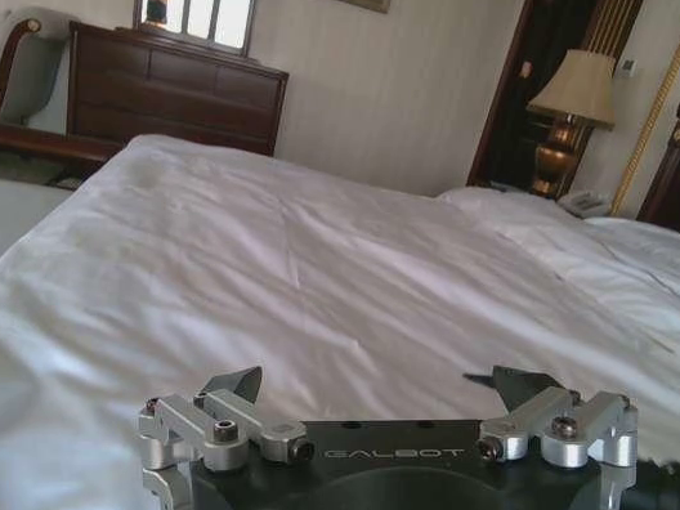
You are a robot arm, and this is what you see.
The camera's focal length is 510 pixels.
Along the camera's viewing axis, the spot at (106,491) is 369 mm out.
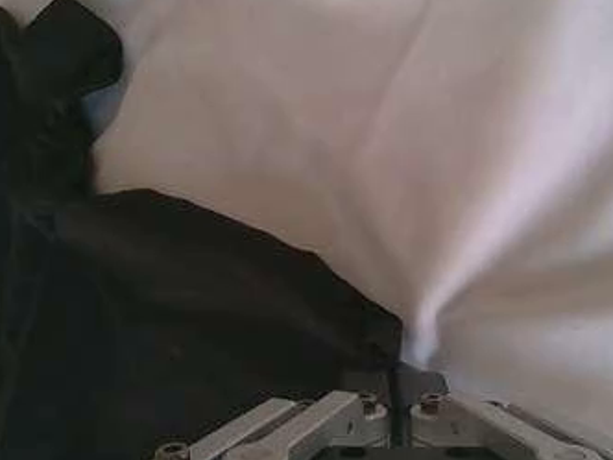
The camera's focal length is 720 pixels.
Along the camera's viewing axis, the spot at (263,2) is 300 mm out.
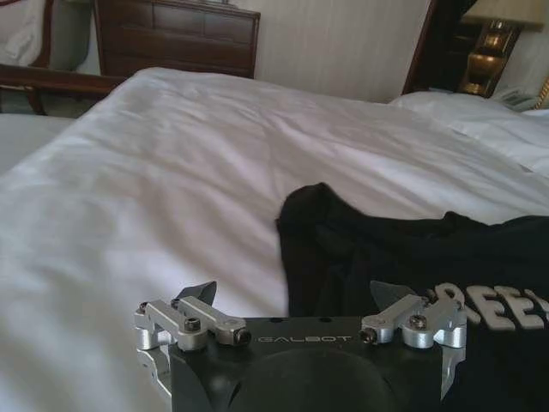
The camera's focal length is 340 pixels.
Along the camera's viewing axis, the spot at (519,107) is 1786 mm out.
